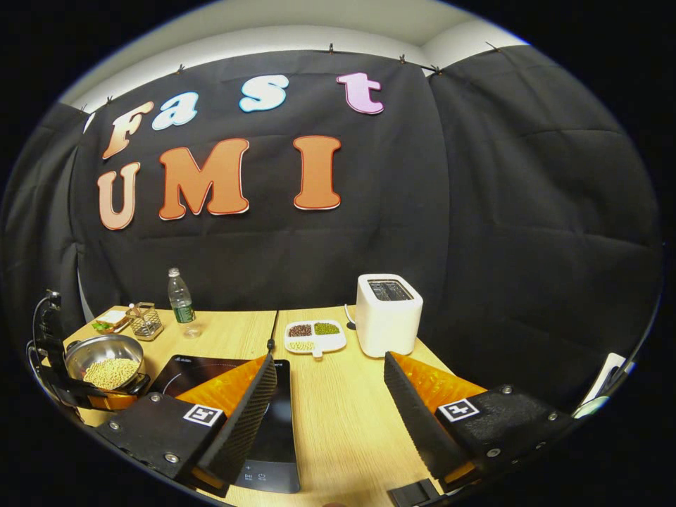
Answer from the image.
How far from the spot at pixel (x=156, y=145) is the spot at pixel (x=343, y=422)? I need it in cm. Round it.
Around 114 cm, point to point.
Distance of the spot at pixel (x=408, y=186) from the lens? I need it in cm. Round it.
Close to 81 cm.
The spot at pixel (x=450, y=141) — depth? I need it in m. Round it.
About 0.77 m from the camera.
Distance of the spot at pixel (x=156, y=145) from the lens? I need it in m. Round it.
Its depth is about 0.58 m.
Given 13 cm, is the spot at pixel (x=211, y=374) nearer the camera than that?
No.
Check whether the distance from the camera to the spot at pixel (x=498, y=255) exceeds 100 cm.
No.
